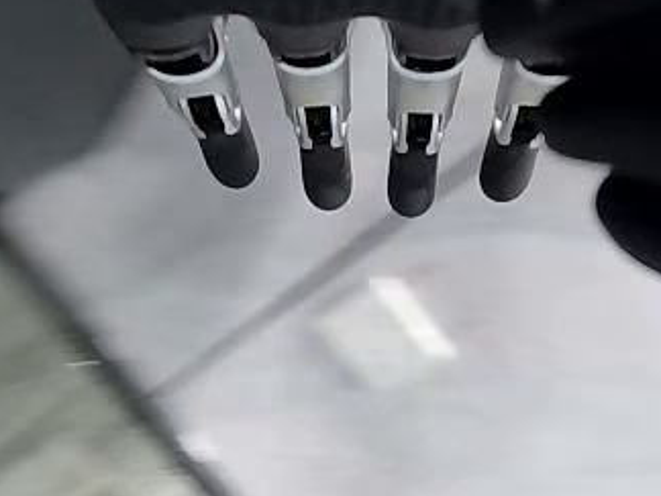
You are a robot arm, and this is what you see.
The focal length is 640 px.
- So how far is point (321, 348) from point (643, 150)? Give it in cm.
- roughly 51.8 centimeters
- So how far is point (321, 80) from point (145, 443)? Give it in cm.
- roughly 71.0 centimeters
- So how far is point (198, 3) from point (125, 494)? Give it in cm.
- roughly 73.3 centimeters
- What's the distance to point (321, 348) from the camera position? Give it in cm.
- 57.2 centimeters, roughly.
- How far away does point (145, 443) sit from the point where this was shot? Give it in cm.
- Roughly 76.6 centimeters from the viewpoint.
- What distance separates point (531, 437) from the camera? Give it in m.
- I'd estimate 0.494 meters.
